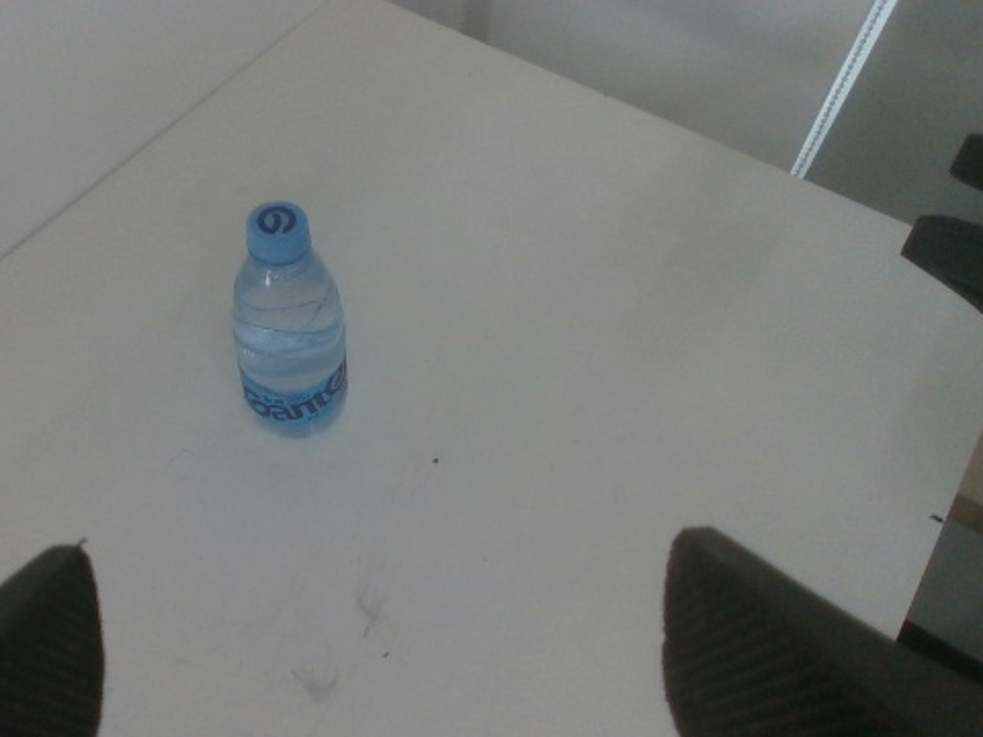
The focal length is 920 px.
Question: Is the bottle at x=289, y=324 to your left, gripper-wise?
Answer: yes

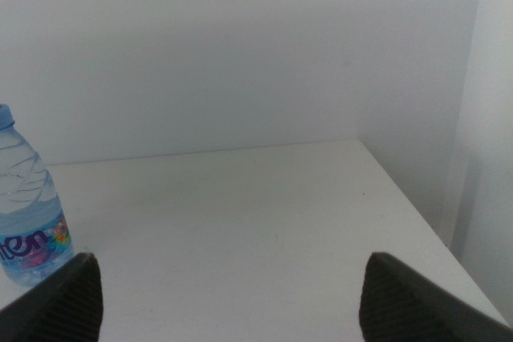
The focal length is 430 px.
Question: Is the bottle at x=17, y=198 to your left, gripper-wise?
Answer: yes

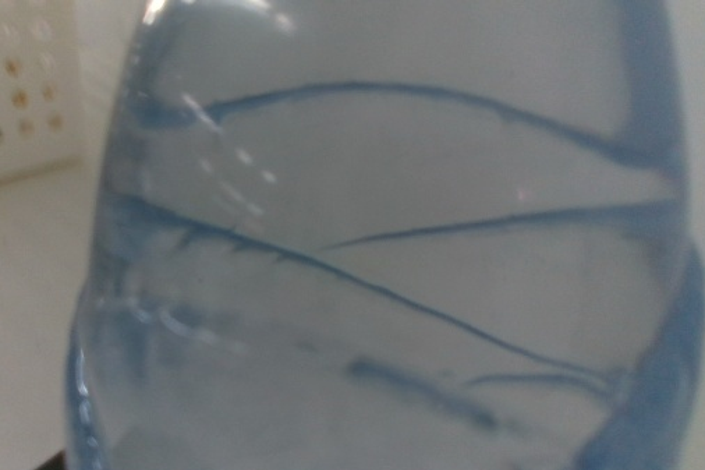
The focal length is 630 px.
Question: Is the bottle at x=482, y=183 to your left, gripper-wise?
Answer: no

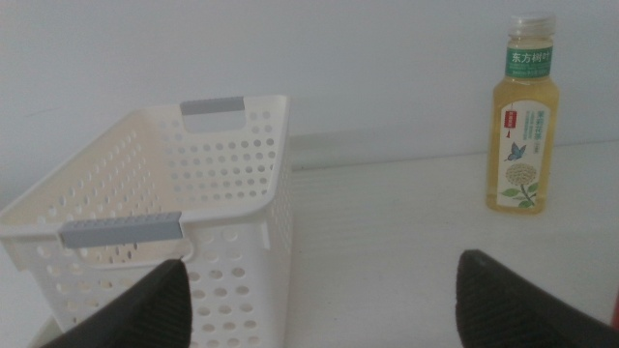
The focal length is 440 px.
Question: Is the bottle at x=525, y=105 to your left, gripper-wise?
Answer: no

